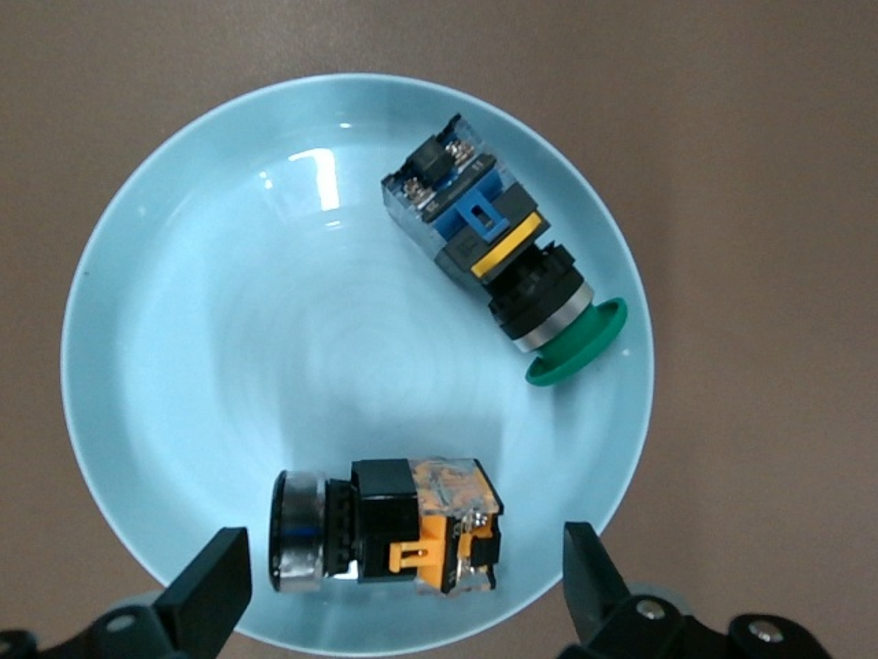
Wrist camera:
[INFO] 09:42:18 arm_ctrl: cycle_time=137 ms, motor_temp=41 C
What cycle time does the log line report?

The log line reports a cycle time of 137 ms.

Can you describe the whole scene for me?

A round, glossy light blue plate sits on a plain brown surface, seen from above. On it are two panel-mount switches, one with a green cap and blue and yellow parts towards the upper right, and one with a silver-coloured collar and orange parts near the bottom. Two black gripper fingers come into view at the lower left and lower right.

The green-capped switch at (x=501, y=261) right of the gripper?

Yes.

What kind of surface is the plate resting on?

The plate is resting on a plain brown surface.

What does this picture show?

Two electrical panel switches lie on a light blue plate, with the dark fingers of a gripper reaching in from the bottom corners.

